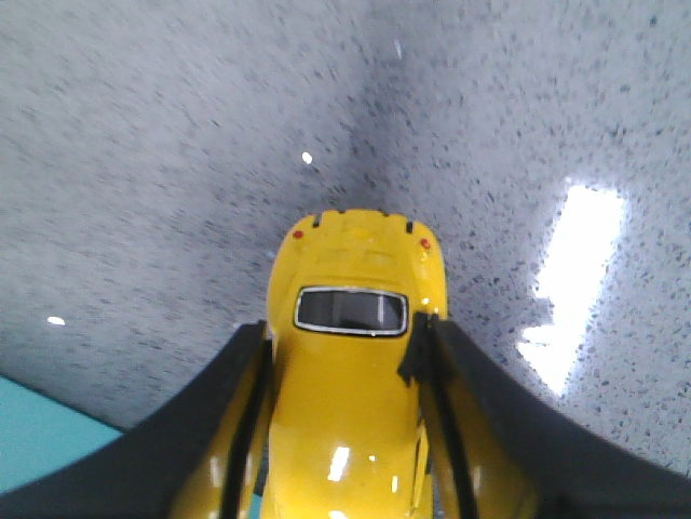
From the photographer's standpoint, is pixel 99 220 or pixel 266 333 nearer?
pixel 266 333

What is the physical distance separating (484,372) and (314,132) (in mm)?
167

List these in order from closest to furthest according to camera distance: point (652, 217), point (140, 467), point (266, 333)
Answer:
point (140, 467)
point (266, 333)
point (652, 217)

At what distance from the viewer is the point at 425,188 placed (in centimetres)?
23.0

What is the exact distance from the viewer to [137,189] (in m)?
0.26

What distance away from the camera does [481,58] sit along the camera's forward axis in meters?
0.23

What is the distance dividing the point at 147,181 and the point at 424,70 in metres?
0.14

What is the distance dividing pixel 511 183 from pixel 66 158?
0.21 m

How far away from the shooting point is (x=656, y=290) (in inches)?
8.37

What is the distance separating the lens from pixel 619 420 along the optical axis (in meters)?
0.22

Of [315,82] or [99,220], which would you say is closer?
[315,82]

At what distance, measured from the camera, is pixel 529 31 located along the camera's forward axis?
0.723 feet

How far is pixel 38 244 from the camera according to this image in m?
0.27

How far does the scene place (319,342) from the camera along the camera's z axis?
11.7cm

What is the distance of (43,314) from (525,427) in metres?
0.26

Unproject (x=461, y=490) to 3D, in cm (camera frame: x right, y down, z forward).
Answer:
(2.0, 4.3, 9.1)

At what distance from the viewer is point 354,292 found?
0.12 metres

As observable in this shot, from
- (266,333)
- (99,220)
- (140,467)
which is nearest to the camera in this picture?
(140,467)

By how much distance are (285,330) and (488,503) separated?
0.06 meters

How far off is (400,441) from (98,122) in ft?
0.73

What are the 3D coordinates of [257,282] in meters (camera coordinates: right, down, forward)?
(-0.041, 0.022, 0.246)

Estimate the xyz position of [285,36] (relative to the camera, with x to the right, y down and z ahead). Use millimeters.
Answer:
(-28, -90, 242)
